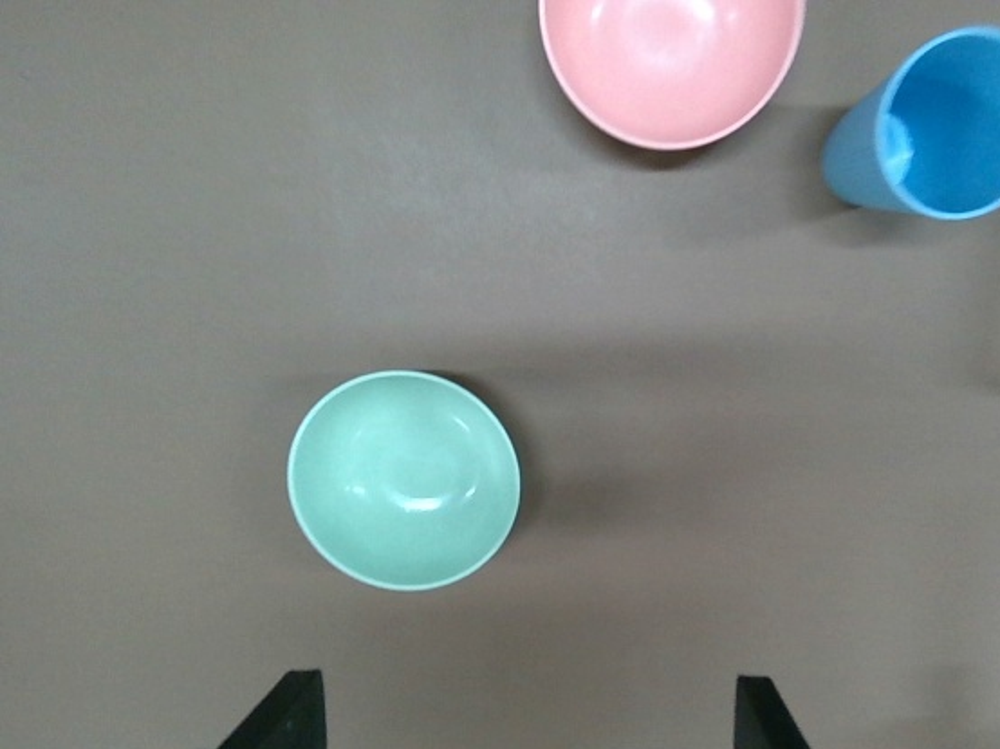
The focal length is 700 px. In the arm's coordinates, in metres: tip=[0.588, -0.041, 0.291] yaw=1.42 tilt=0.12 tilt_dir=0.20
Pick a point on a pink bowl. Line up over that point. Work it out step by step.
Pink bowl: at (668, 73)
Where the gripper would land: (541, 422)
Gap right in the image ≈ 0.077 m
Gap up in the image ≈ 0.207 m
Image right, in the arm's axes = (cos(yaw), sin(yaw)) = (cos(1.42), sin(1.42)) = (0.150, 0.989)
Image up, in the arm's axes = (-sin(yaw), cos(yaw)) = (-0.989, 0.150)
Move = gap right × image right + gap up × image up = 0.077 × (0.150, 0.989) + 0.207 × (-0.989, 0.150) = (-0.193, 0.107) m
Target = tip + move = (0.588, -0.041) + (-0.193, 0.107) = (0.395, 0.066) m
Distance to move = √((-0.193)² + 0.107²) = 0.221 m
Already lined up (within 0.02 m)? 0.221 ≥ 0.02, so no
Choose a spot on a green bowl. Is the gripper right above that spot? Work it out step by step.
Green bowl: at (403, 464)
Where the gripper would land: (541, 422)
Gap right in the image ≈ -0.090 m
Gap up in the image ≈ -0.025 m
Image right, in the arm's axes = (cos(yaw), sin(yaw)) = (cos(1.42), sin(1.42)) = (0.150, 0.989)
Image up, in the arm's axes = (-sin(yaw), cos(yaw)) = (-0.989, 0.150)
Move = gap right × image right + gap up × image up = -0.090 × (0.150, 0.989) + (-0.025) × (-0.989, 0.150) = (0.011, -0.093) m
Target = tip + move = (0.588, -0.041) + (0.011, -0.093) = (0.599, -0.134) m
Distance to move = √(0.011² + (-0.093)²) = 0.094 m
Lined up (within 0.02 m)? 0.094 ≥ 0.02, so no
